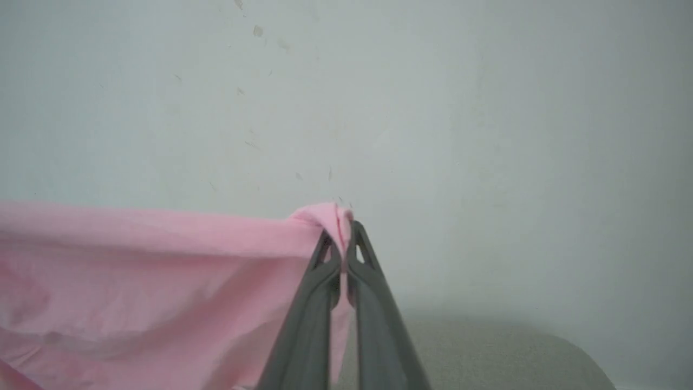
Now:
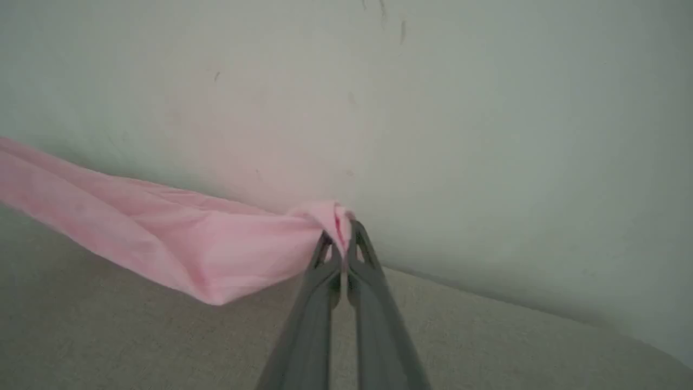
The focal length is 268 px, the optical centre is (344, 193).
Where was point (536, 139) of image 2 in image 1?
[429, 235]
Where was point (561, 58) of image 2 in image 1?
[420, 205]
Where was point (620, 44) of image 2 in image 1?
[438, 197]
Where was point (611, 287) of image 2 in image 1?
[523, 308]
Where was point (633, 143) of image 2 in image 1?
[469, 229]
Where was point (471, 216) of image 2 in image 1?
[421, 278]
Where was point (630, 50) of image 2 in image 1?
[443, 198]
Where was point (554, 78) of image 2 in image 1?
[422, 212]
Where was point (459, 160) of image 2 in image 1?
[402, 250]
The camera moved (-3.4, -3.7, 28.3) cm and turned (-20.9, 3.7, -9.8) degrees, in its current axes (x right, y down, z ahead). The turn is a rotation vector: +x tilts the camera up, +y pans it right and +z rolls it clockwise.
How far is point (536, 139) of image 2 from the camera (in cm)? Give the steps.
Same point in image 1: (429, 235)
Lens distortion: small
Corrected for the turn = (429, 235) rotated by (20.9, -3.7, 9.8) degrees = (410, 149)
Shift in x = 410 - 536 = -126 px
Pixels from centre = 410 - 344 = 66 px
Depth = (focal length * move right - pixels from centre * move ahead) / shift = (268 * (-3.4) - 66 * 28.3) / (-126) = (-911.2 - 1867.8) / (-126) = -2779 / (-126) = 22.1 cm
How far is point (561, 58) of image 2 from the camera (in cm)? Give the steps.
Same point in image 1: (420, 205)
Lens distortion: too large to triangulate
Depth: about 17.6 cm
